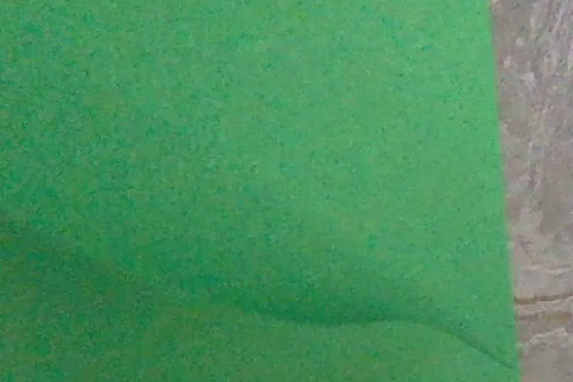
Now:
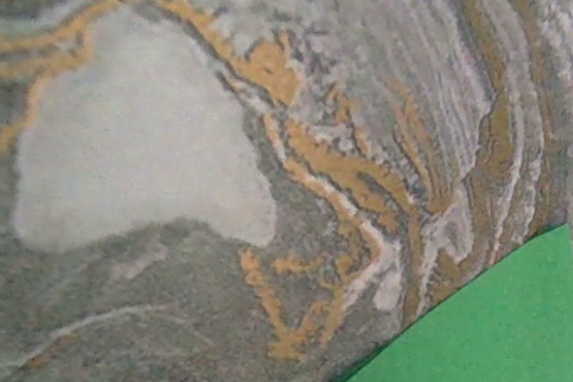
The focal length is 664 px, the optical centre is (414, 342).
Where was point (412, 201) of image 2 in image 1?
out of view
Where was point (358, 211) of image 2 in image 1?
out of view
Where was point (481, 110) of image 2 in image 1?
out of view
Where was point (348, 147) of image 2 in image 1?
out of view
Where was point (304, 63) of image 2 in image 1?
out of view
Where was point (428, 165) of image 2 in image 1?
out of view
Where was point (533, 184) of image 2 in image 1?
out of view
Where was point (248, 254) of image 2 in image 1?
out of view
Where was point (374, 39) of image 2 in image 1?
out of view
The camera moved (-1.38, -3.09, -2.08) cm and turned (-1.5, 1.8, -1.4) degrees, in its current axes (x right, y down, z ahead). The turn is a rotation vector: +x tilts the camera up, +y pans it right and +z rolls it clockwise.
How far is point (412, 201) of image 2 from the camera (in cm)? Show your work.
Match in image 1: out of view, so can't triangulate
Estimated depth ≈ 7.2 cm
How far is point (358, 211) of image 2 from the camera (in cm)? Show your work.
Match in image 1: out of view, so can't triangulate
Estimated depth ≈ 6.8 cm
